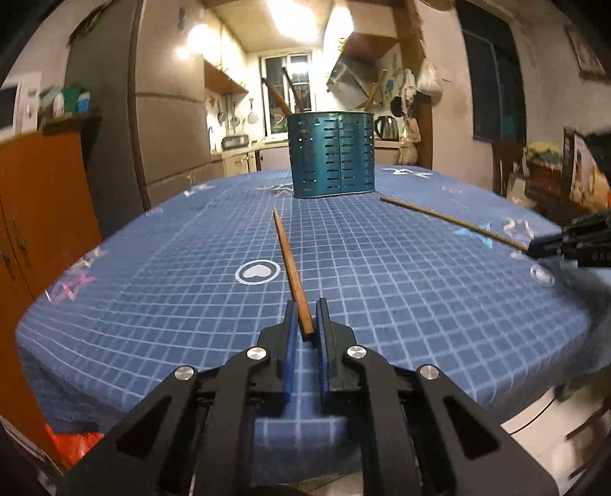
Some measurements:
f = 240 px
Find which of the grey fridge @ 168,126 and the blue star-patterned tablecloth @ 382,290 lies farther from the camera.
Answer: My answer is the grey fridge.
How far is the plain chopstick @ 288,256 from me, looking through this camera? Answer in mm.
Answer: The depth is 194 millimeters.
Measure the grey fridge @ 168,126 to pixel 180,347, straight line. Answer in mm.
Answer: ~955 millimeters
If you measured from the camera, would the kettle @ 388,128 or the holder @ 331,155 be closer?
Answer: The closer one is the holder.
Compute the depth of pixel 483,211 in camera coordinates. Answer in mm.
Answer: Around 281 millimeters.
